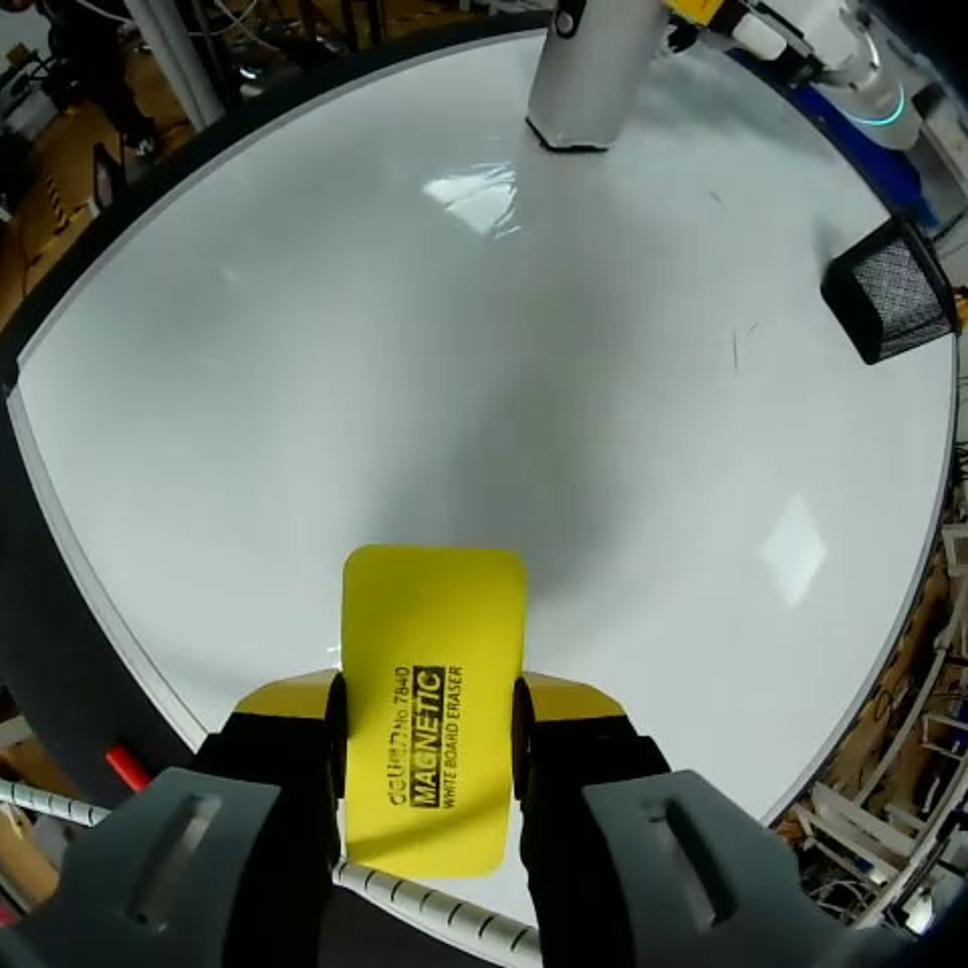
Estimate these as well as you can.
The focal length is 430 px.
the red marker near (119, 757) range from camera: 16.0 centimetres
